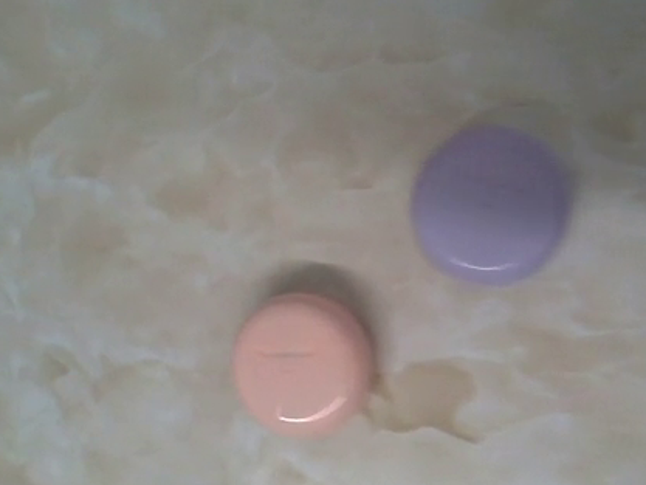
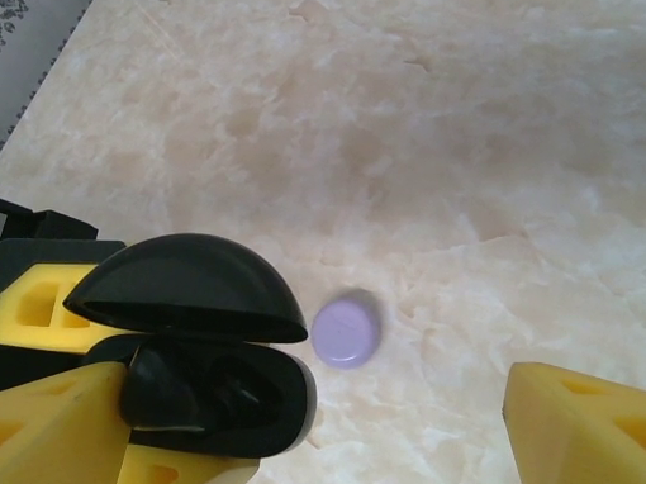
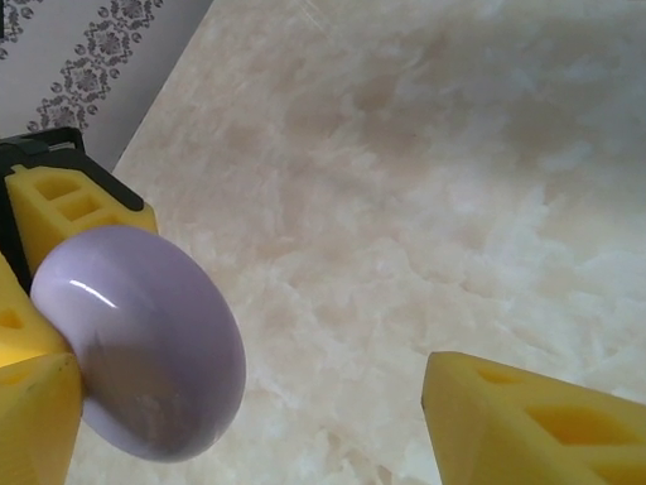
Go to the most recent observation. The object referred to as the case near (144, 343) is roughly 2in long.
